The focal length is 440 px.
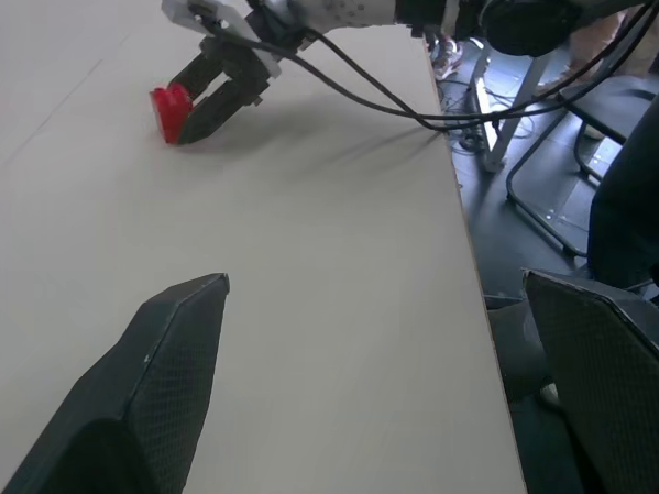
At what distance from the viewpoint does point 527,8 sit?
0.298 metres

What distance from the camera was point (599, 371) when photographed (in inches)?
2.88

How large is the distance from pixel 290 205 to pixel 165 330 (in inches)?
10.62

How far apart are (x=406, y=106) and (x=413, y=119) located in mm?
14

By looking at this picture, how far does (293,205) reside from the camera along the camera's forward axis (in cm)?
33.5

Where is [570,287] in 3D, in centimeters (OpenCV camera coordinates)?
(4.7, 0.8, 8.4)

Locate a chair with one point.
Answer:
(619,106)

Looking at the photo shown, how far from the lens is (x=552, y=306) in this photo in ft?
0.293

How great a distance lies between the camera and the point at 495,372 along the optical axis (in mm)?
254

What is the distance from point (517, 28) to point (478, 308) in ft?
0.660

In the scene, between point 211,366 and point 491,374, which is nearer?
point 211,366

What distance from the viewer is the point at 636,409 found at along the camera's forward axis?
0.065m

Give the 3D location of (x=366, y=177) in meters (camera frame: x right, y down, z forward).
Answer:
(0.031, -0.057, 0.360)

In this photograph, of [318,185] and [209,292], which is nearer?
[209,292]

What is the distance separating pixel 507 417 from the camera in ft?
0.779

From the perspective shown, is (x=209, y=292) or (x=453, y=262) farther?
(x=453, y=262)

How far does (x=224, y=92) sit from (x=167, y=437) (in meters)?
0.338

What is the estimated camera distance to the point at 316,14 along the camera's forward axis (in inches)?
13.71
